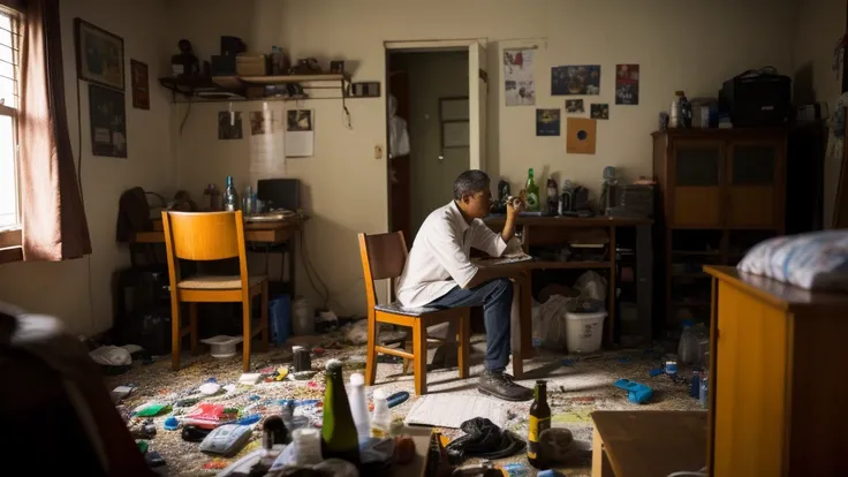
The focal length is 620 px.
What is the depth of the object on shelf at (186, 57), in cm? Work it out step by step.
Opposite edges: (185, 38), (185, 75)
Real size ≈ 26.4 cm
Apparent size = 75 - 38 = 37 px
Depth = focal length * real size / apparent size = 620 * 26.4 / 37 = 442.4 cm
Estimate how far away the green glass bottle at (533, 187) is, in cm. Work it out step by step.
Opposite edges: (530, 168), (533, 211)
Real size ≈ 30.7 cm
Apparent size = sqrt((533 - 530)^2 + (211 - 168)^2) = 43 px
Depth = focal length * real size / apparent size = 620 * 30.7 / 43 = 442.7 cm
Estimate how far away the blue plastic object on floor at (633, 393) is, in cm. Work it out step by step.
Opposite edges: (613, 383), (653, 395)
Real size ≈ 19.6 cm
Apparent size = sqrt((653 - 613)^2 + (395 - 383)^2) = 42 px
Depth = focal length * real size / apparent size = 620 * 19.6 / 42 = 289.3 cm
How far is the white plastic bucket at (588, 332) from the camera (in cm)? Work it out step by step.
Opposite edges: (585, 312), (585, 353)
Real size ≈ 24.9 cm
Apparent size = 353 - 312 = 41 px
Depth = focal length * real size / apparent size = 620 * 24.9 / 41 = 376.5 cm
